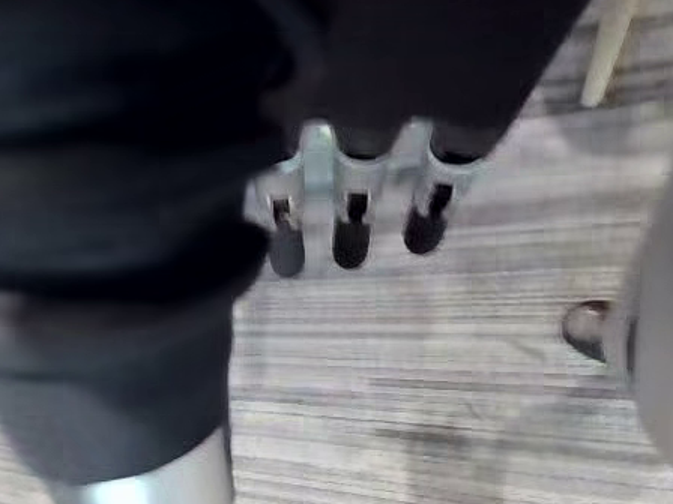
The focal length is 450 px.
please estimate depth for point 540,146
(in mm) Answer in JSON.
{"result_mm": 572}
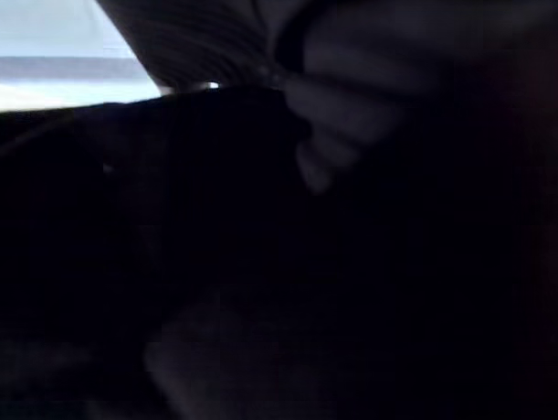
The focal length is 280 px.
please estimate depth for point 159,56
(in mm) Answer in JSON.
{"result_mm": 103}
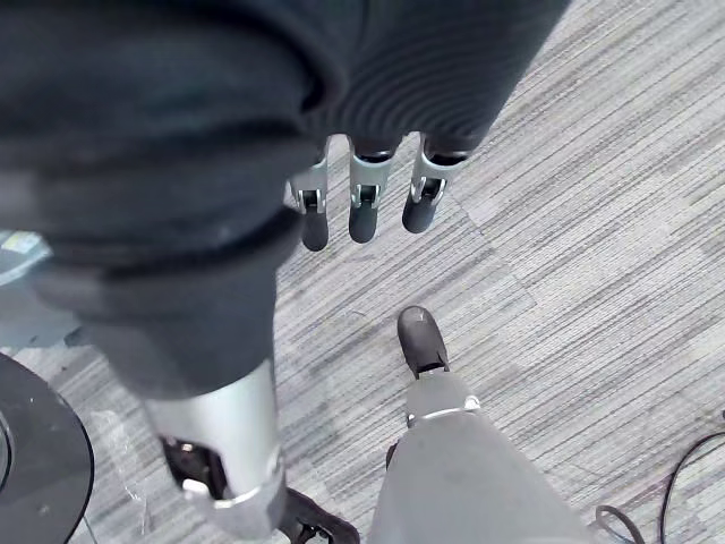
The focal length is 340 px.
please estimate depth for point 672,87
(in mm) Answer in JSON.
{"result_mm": 548}
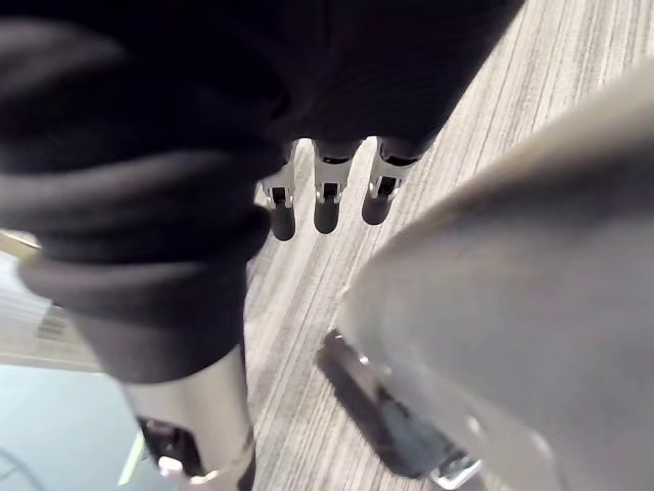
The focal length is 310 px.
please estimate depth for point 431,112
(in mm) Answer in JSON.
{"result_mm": 80}
